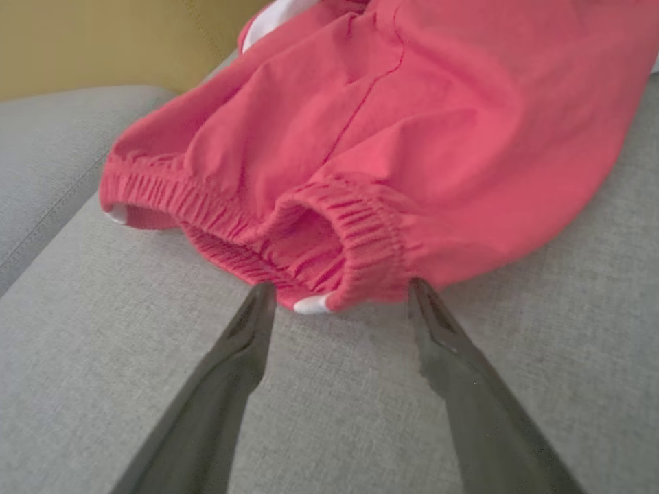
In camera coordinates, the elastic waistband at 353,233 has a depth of 96 mm.
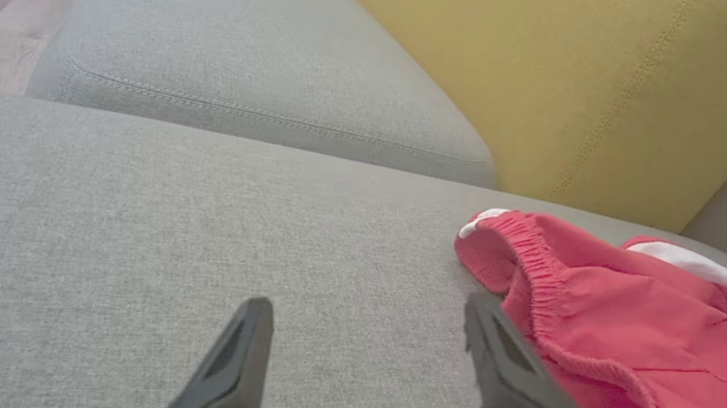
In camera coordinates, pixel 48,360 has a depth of 161 mm.
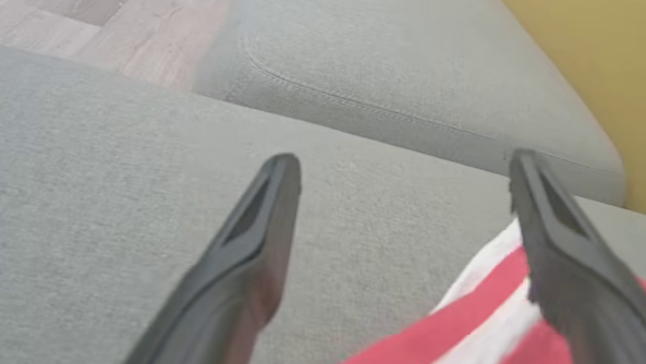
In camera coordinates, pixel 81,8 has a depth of 1217 mm.
